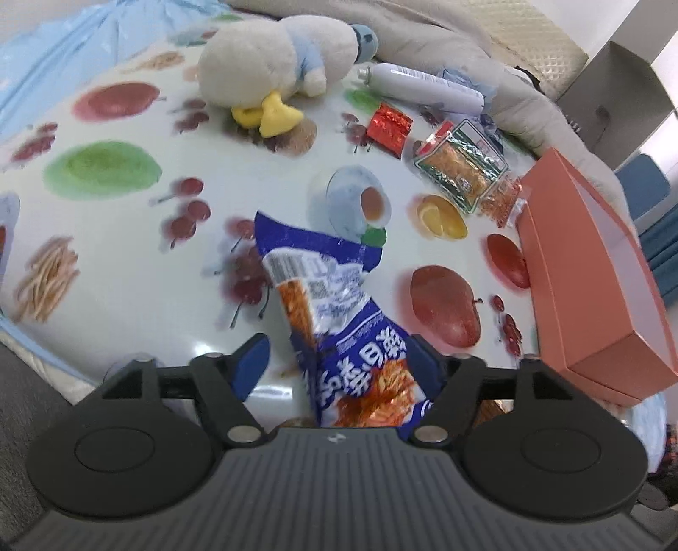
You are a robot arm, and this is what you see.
(1) The blue noodle-snack bag located at [334, 314] is how far from the camera? Use inches.
Solution: 6.0 in.
(2) The spot at [424, 359] is how far from the camera? Use inches.
Solution: 4.6 in.
(3) The spot at [85, 308] is how far from the camera? Use inches.
Solution: 5.6 in.
(4) The spot at [323, 88] is how far from the camera? Use inches.
Solution: 11.4 in.
(5) The spot at [570, 278] is how far from the camera? Use inches.
Solution: 11.6 in.
(6) The spot at [523, 32] is how far from the camera? Use inches.
Solution: 48.5 in.
